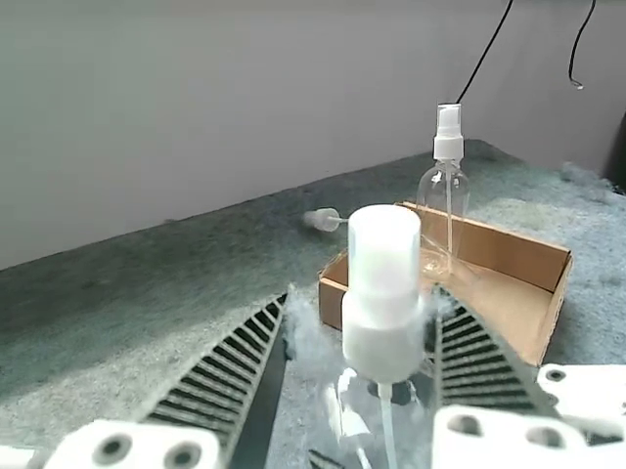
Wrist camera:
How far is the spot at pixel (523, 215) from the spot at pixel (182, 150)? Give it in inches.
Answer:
About 16.1 inches, straight-line.
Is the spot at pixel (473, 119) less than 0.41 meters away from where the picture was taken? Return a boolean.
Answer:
False
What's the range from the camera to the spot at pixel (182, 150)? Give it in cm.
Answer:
I'd say 46.0 centimeters.
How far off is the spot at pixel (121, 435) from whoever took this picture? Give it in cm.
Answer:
Maybe 7.6 centimeters.
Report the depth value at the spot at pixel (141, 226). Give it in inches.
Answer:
18.4 inches, roughly.
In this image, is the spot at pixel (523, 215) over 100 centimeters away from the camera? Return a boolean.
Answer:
False
